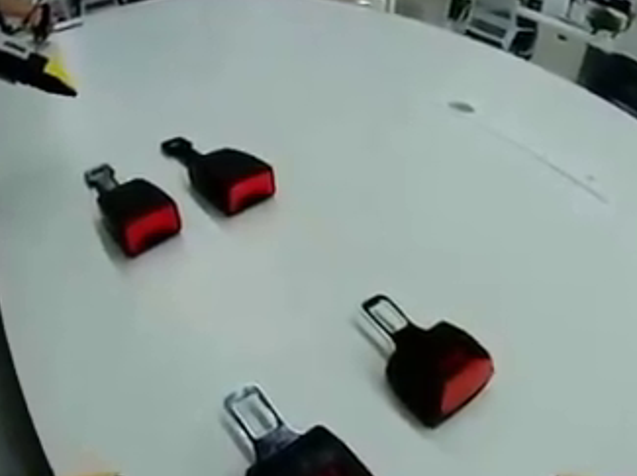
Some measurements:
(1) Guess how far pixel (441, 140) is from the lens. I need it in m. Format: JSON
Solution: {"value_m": 0.514}
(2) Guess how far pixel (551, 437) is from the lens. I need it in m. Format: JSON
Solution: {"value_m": 0.206}
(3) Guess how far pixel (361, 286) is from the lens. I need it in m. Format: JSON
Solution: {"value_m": 0.292}
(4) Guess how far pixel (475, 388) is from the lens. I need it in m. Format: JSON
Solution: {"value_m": 0.214}
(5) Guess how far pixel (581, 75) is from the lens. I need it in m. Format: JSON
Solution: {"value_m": 2.138}
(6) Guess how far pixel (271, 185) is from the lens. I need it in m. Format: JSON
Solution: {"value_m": 0.353}
